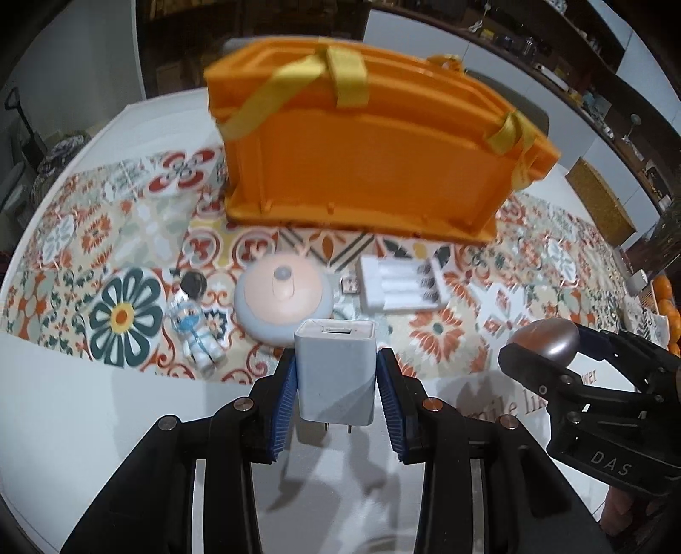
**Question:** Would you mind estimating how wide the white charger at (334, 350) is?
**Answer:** 3.3 cm

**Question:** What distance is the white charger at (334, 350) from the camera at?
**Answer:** 10.5 cm

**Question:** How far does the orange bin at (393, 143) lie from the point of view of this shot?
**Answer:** 16.4 cm

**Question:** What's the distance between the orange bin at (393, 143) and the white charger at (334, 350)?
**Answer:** 14.9 cm

